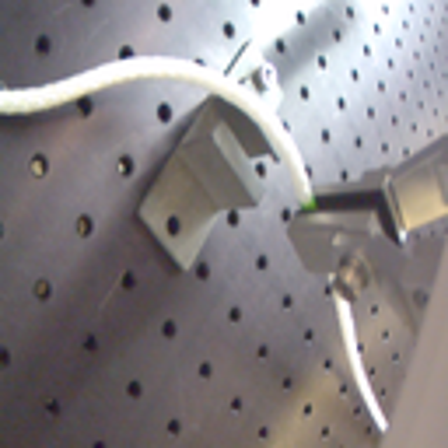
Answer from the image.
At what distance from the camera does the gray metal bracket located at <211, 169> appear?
The photo places the gray metal bracket located at <211, 169> at a depth of 14.5 centimetres.
